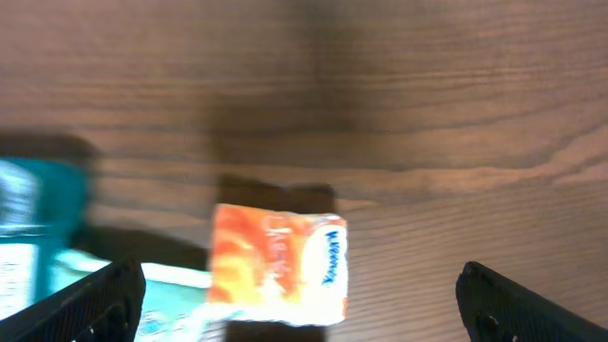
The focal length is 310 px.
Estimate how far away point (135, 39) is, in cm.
18.4
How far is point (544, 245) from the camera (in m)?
0.21
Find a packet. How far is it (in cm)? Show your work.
Pixel: (279, 270)
Edges: (212, 260), (346, 272)
Size in the image = sqrt((346 - 212)^2 + (272 - 260)^2) = 135 px
Physical size: about 6.8 cm
Depth = focal length * physical size / size in the image = 310 * 6.8 / 135 = 15.6 cm
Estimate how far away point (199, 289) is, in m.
0.17
